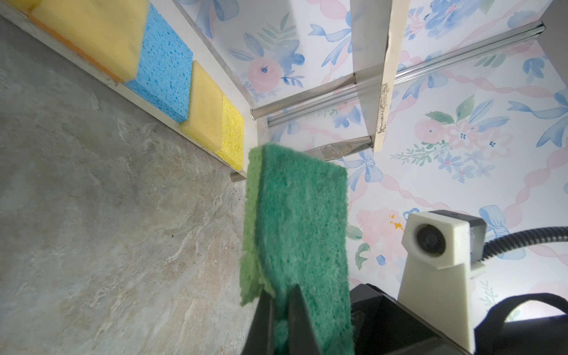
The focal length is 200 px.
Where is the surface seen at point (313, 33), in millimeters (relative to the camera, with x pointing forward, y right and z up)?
(590, 101, 413)

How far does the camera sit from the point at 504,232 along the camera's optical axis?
565mm

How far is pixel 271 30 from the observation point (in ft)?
1.853

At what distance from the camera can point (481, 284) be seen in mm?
560

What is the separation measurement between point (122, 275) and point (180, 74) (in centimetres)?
25.6

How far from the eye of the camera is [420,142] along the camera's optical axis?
2.312 feet

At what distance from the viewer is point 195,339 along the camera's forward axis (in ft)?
1.029

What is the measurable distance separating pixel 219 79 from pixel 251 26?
25.4 cm

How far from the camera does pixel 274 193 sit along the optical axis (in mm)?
91

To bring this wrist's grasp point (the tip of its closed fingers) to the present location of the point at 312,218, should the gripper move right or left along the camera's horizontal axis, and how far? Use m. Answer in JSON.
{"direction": "right", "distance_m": 0.018}

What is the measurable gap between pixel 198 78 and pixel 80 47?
0.151m

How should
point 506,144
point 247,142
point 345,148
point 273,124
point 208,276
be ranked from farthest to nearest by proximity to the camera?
point 273,124, point 506,144, point 247,142, point 345,148, point 208,276

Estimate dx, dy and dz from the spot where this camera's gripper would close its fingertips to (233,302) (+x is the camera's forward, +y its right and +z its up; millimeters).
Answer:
(323, -96, -185)

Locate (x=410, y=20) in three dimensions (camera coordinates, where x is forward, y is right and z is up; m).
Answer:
(0.590, 0.389, 0.450)

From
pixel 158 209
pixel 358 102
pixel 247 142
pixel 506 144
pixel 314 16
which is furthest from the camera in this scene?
pixel 358 102

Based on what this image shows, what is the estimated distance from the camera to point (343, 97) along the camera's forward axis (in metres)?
0.833

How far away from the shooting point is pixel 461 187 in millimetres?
628

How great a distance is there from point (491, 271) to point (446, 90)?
56.5 centimetres

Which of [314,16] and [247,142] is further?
[314,16]

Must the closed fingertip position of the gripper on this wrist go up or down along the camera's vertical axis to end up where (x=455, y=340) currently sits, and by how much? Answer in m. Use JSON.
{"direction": "down", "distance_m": 0.053}

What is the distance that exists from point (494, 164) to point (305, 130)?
63.4 centimetres

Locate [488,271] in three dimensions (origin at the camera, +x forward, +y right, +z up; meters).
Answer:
(0.561, 0.591, -0.235)

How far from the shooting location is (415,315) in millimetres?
147

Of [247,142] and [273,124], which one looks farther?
[273,124]

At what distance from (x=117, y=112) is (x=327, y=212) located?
31.1cm

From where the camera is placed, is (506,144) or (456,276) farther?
(506,144)

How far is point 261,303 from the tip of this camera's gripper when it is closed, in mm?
17
